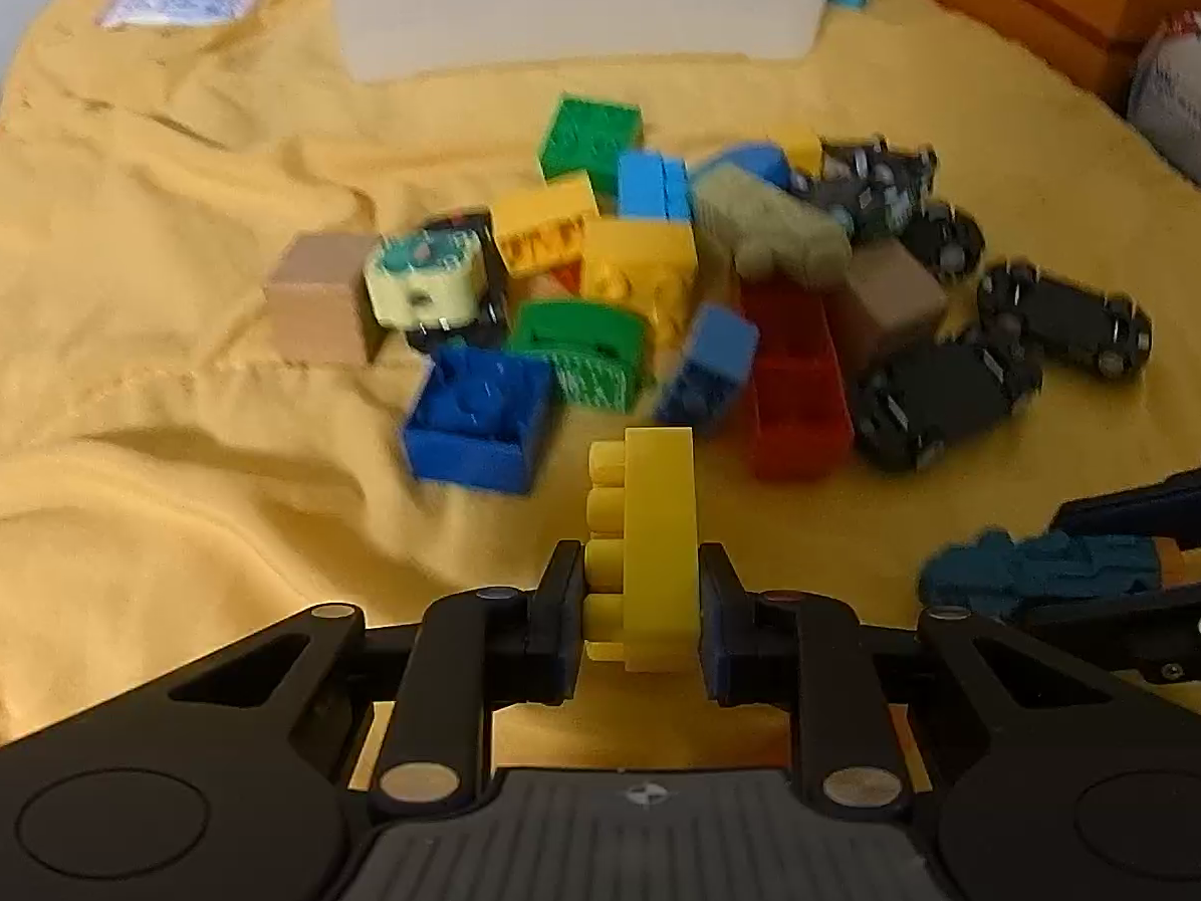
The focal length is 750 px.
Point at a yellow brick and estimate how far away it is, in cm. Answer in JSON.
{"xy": [541, 224], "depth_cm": 21.1}
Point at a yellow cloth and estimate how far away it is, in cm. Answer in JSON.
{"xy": [89, 478], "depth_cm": 16.3}
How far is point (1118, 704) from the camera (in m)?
0.065
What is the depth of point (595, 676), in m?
0.148
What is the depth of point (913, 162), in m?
0.241
